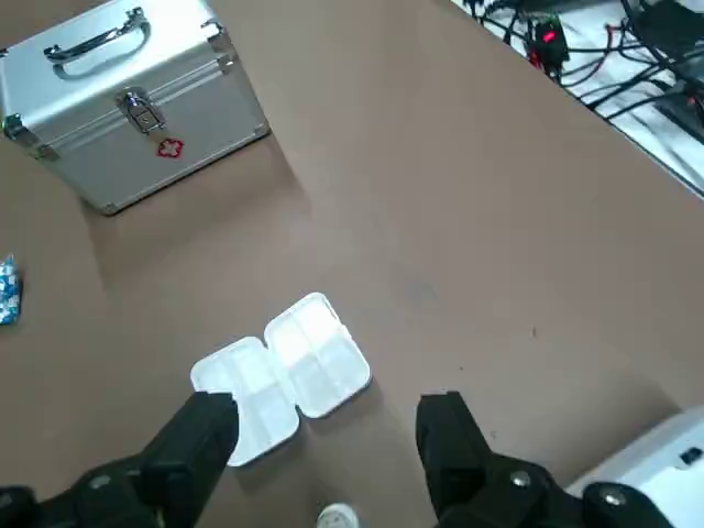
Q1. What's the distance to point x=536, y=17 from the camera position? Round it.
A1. 0.58 m

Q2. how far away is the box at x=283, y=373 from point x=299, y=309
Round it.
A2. 0.06 m

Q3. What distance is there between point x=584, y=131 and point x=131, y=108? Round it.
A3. 0.51 m

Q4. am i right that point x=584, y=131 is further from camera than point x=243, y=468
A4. Yes

